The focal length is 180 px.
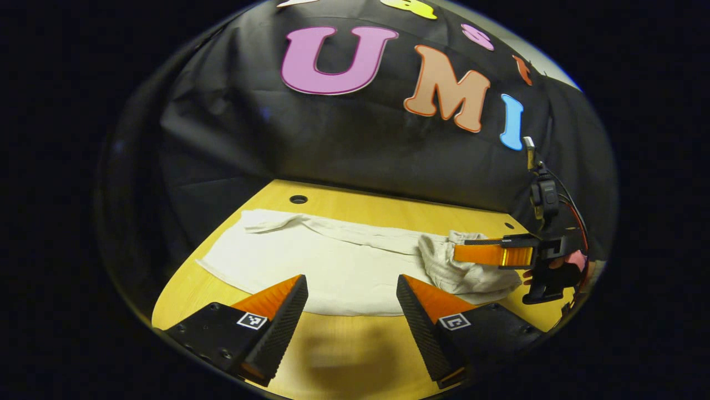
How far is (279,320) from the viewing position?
7.5cm

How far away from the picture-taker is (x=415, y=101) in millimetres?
406

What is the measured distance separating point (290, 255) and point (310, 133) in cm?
38.5

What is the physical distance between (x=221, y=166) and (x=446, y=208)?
2.685 ft

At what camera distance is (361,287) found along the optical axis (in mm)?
253

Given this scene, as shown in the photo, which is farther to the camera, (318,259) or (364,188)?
(364,188)

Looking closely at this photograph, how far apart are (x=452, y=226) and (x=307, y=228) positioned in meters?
0.42

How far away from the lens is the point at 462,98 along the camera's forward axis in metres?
0.38

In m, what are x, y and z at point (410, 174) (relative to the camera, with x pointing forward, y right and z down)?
(0.560, 0.184, -0.104)

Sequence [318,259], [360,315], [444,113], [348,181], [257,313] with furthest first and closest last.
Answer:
[348,181] > [444,113] > [318,259] > [360,315] > [257,313]

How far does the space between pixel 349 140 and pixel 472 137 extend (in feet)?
1.33

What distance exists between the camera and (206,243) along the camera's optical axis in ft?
0.89

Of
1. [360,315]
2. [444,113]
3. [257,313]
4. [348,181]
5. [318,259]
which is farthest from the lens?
[348,181]

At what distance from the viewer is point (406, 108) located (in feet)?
1.38

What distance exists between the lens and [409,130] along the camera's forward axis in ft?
1.53

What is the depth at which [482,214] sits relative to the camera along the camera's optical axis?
593 millimetres

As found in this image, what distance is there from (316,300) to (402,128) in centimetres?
51.4

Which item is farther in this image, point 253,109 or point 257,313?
point 253,109

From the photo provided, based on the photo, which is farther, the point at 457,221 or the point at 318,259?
the point at 457,221

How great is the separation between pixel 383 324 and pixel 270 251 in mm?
239

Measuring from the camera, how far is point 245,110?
399 mm

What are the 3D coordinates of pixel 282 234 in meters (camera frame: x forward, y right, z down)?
(0.338, -0.150, 0.074)

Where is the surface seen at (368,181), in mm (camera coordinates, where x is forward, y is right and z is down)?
(585, 45, -77)
